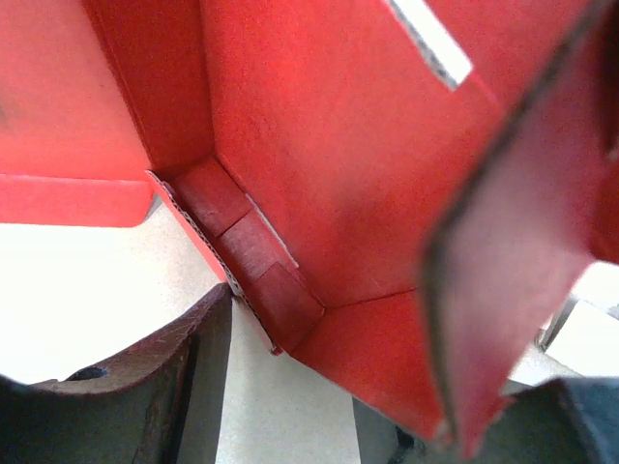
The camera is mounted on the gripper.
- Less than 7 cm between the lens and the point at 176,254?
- No.
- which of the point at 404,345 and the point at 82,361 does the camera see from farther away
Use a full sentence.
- Between the point at 404,345 and the point at 82,361, the more distant from the lens is the point at 82,361.
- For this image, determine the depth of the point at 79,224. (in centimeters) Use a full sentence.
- The z-distance from the camera to the point at 79,224 is 16 cm.
